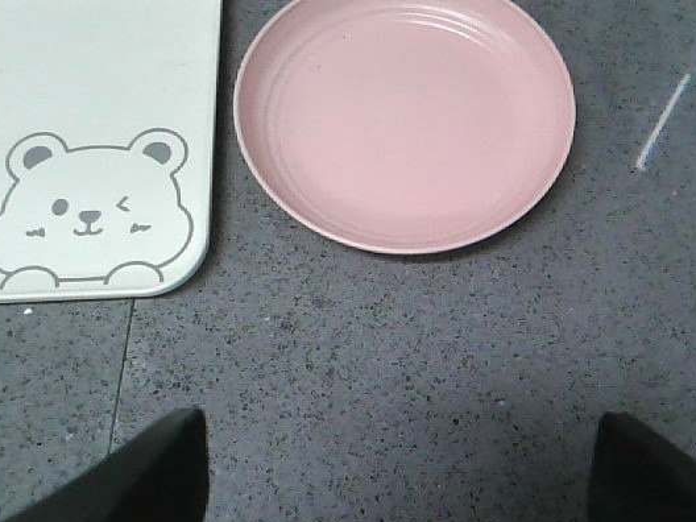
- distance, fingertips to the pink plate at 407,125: 310 millimetres
